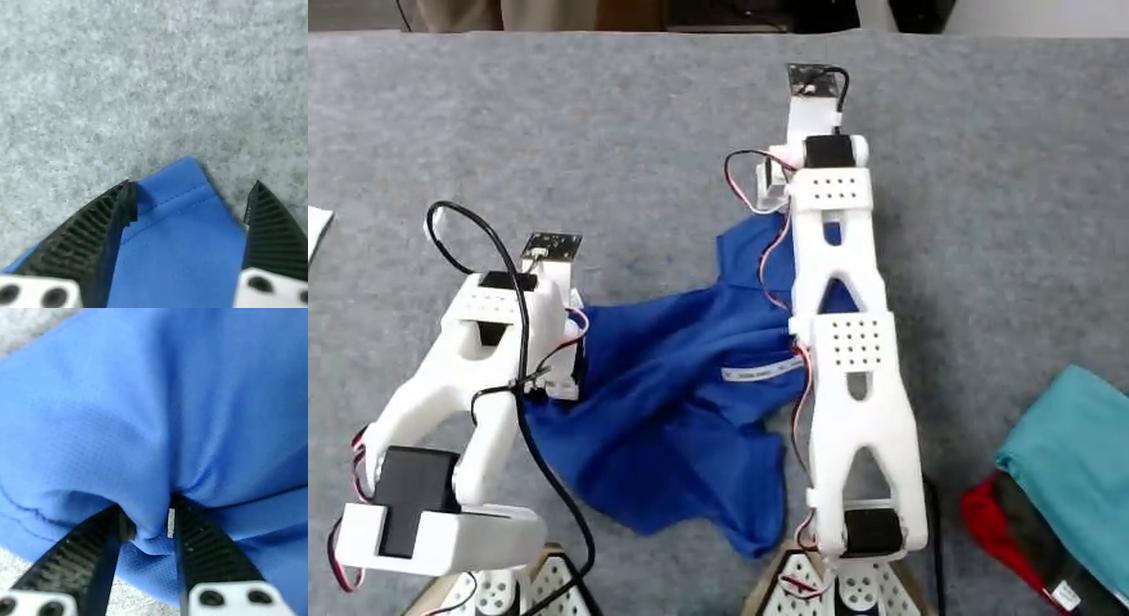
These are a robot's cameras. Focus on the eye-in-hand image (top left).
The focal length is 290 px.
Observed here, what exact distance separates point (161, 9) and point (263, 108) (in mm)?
55

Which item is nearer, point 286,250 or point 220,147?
point 286,250

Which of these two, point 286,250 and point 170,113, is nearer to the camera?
point 286,250

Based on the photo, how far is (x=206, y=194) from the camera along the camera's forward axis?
0.116 metres

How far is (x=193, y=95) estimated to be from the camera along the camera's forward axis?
116 mm

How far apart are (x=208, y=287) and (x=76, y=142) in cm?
8.2

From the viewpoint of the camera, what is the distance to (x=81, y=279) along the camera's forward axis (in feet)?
0.264

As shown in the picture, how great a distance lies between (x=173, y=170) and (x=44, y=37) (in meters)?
0.074

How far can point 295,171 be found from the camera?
4.62 inches

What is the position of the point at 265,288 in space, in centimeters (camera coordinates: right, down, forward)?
(2.9, 3.4, 7.5)

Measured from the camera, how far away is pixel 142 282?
124mm

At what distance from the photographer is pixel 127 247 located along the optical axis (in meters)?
0.123

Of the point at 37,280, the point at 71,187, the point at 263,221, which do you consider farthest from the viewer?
the point at 71,187

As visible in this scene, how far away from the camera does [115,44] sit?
0.115m

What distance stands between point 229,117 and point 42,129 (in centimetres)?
7.7

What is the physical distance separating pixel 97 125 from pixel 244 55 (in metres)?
0.064

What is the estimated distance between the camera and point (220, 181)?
120 mm

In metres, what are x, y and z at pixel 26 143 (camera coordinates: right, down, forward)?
(-0.055, -0.005, 0.125)

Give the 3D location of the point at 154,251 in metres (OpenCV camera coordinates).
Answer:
(0.000, 0.040, 0.122)

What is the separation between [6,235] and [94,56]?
8.8cm

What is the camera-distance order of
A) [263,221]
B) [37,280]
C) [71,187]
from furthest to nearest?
[71,187]
[263,221]
[37,280]

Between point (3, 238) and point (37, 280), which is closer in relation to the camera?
point (37, 280)

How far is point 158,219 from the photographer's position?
4.72 inches
